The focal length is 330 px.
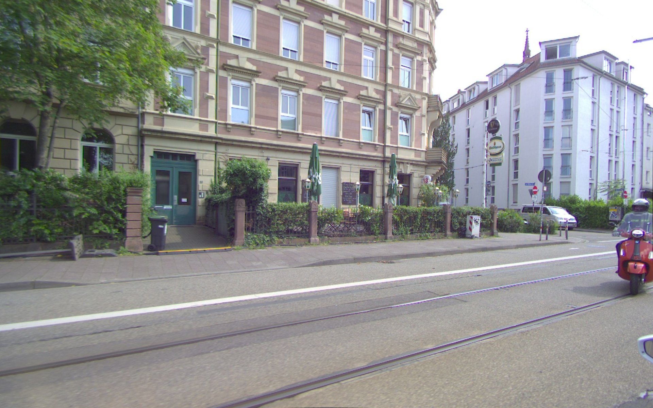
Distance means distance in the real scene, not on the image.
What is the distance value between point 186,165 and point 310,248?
8.33 meters

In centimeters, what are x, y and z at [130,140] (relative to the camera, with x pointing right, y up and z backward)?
(-834, 266, -1408)

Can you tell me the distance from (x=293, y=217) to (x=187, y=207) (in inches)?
244

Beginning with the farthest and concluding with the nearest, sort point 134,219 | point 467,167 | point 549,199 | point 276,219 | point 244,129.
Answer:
point 467,167 → point 549,199 → point 244,129 → point 276,219 → point 134,219

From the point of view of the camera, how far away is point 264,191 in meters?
11.2

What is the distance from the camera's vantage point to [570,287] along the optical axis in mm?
6250

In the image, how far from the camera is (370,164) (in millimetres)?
20535

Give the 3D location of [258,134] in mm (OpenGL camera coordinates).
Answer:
(-3574, 3495, -16911)

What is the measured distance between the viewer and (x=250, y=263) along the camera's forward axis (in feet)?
28.0

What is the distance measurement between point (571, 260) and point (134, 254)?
471 inches

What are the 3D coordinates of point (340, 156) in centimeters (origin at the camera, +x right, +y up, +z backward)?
(66, 276, -1941)

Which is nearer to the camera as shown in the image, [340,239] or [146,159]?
[340,239]

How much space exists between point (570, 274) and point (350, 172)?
1354 centimetres

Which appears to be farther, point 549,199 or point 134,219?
point 549,199

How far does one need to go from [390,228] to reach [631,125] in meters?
44.3

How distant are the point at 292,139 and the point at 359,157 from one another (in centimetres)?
441

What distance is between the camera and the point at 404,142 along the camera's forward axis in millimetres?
22203

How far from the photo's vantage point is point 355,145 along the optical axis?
65.6 feet

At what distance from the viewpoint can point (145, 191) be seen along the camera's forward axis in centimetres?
956

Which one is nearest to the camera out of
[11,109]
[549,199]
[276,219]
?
[276,219]

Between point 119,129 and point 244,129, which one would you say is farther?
point 244,129

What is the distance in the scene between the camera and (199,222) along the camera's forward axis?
15397 millimetres

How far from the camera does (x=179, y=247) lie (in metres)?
9.26
